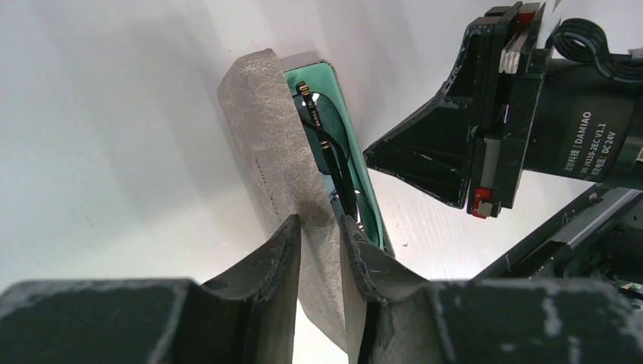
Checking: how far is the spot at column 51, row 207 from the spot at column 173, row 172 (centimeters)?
Somewhere around 6.4 cm.

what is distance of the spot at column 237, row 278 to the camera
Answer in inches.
Roughly 3.0 in.

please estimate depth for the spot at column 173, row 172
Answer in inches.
It's 8.0 in away.

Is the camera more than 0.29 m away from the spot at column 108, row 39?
no

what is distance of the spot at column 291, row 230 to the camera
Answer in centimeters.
That's 12.1 cm.

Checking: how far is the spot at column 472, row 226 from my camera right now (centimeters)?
30.8 cm.

